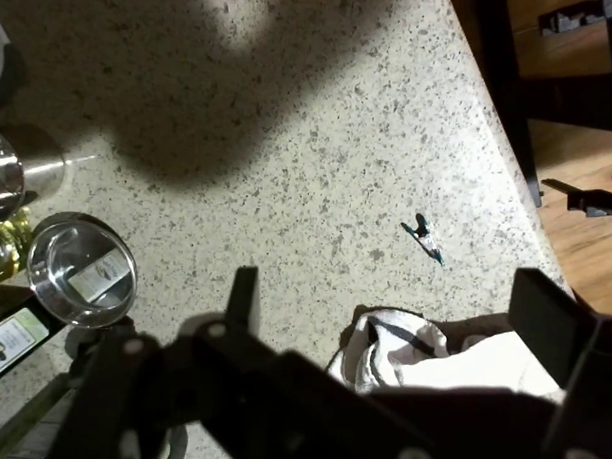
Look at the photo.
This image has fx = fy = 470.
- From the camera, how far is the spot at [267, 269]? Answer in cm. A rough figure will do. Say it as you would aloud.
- Fifty-three centimetres.
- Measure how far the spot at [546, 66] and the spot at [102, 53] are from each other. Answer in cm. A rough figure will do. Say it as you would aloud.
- One hundred eight centimetres.
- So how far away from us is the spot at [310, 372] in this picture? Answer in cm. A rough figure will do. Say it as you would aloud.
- Nine centimetres.
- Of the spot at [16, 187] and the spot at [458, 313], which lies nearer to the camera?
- The spot at [16, 187].
